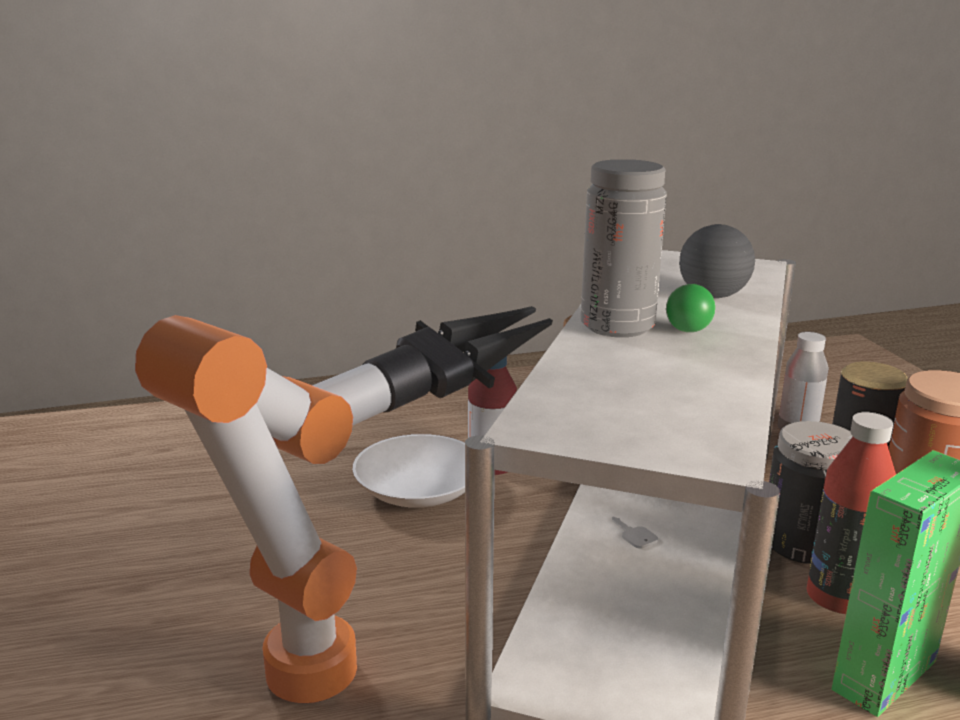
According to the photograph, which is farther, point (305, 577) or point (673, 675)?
point (673, 675)

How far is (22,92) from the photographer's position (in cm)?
272.5

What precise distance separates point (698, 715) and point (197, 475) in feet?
1.921

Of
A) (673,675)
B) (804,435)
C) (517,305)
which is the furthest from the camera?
(517,305)

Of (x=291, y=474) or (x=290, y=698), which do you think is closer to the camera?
(x=290, y=698)

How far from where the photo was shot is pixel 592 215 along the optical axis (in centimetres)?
71.3

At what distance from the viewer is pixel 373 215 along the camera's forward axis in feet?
10.451

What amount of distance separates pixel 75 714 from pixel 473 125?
2.743 meters

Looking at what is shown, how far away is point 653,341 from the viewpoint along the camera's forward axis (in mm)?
733

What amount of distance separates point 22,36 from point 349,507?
239.1 cm

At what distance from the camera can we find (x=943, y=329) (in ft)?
12.589

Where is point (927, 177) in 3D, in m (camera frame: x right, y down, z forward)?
(1.885, -0.769, 3.838)

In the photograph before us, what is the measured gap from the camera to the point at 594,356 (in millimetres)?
703

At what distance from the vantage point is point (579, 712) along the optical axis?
0.645 metres

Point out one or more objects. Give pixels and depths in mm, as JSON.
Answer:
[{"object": "box", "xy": [901, 583], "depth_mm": 623}, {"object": "key", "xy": [636, 535], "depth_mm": 845}]

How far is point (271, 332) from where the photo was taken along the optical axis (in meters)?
3.232

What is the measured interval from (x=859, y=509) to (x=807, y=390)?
0.336 m

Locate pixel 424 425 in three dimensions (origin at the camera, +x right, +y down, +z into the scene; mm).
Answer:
(-67, 79, 1097)
